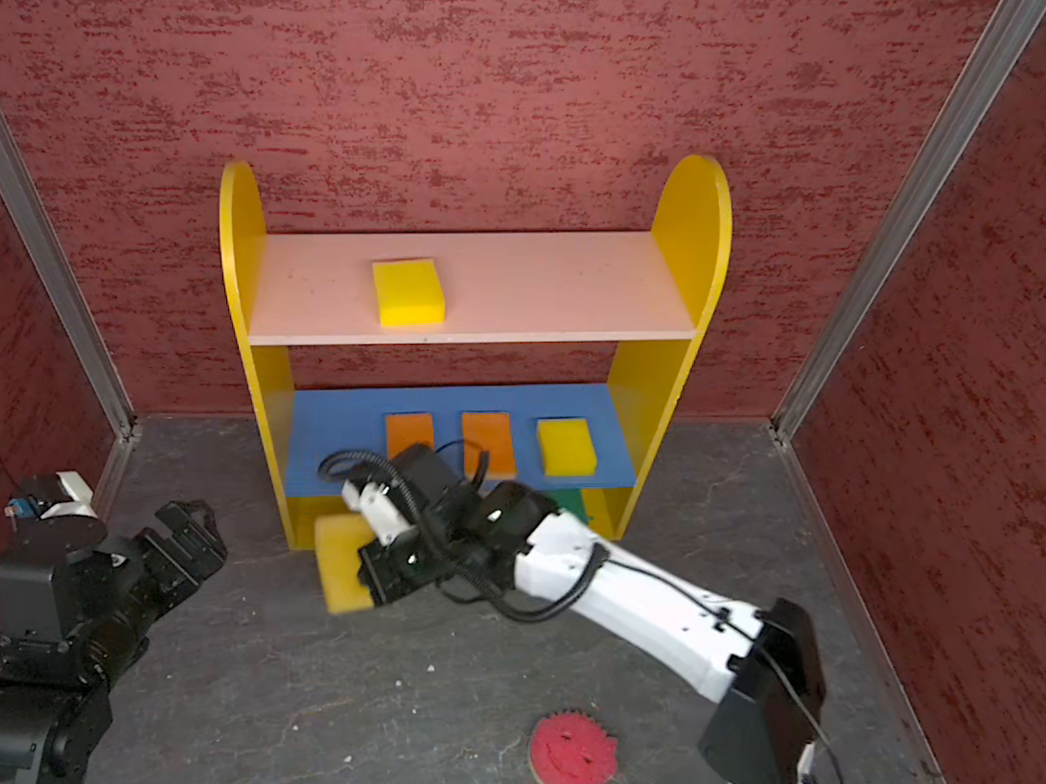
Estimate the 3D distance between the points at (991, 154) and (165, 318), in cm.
114.1
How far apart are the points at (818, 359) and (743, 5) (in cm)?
58.2
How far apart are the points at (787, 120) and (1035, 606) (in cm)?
64.2
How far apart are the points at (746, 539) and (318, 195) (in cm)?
81.7
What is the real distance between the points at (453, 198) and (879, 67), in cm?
53.1
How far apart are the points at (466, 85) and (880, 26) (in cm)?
47.7
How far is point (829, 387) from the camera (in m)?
1.166
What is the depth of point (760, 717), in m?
0.471
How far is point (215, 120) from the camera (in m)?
0.873
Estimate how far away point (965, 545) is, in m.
0.864
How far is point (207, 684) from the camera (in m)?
0.921
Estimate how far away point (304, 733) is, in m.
0.881
